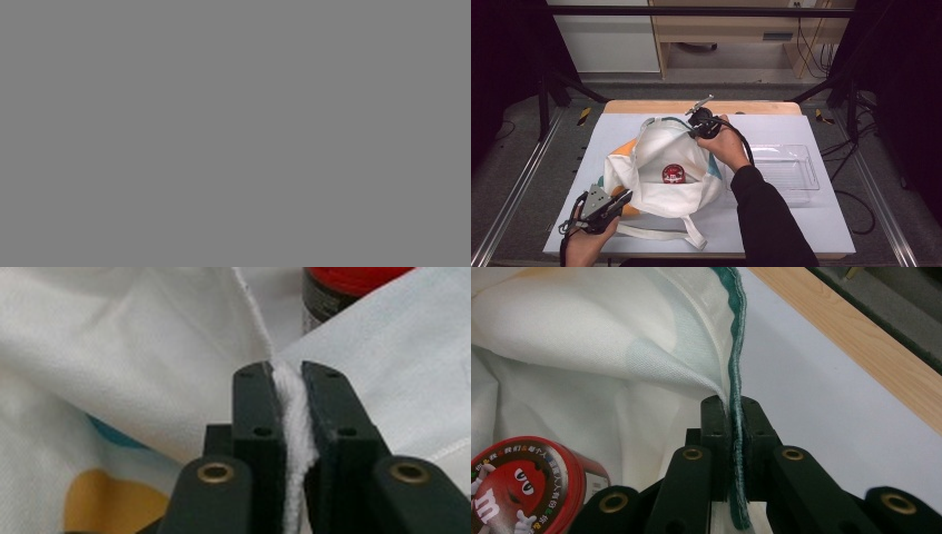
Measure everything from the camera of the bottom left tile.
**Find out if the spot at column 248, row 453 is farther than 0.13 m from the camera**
no

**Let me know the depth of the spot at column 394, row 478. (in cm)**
6.9 cm

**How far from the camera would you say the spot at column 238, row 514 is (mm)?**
63 mm

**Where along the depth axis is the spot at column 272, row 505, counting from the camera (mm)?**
80 mm

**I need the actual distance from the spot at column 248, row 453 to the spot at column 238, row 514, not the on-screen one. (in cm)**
1.7 cm

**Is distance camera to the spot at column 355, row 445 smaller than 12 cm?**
yes

